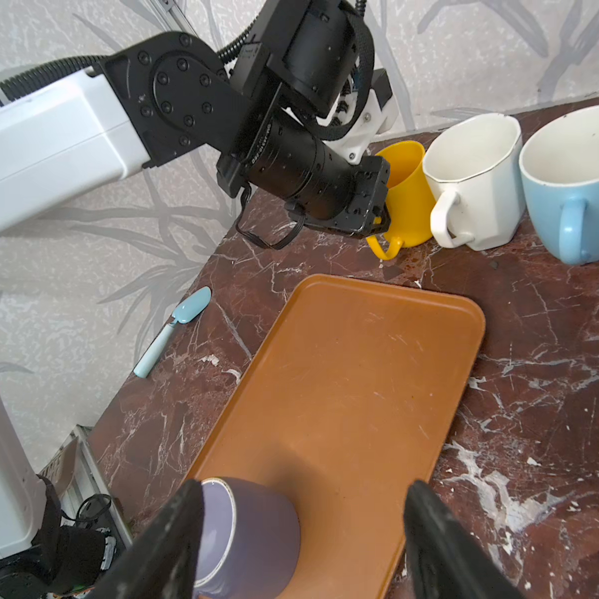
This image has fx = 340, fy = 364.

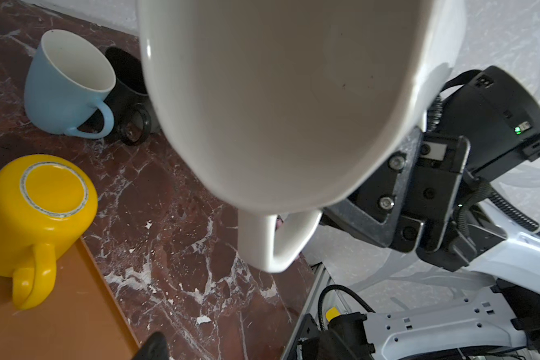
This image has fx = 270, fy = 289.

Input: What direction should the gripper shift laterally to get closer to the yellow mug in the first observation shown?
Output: Right.
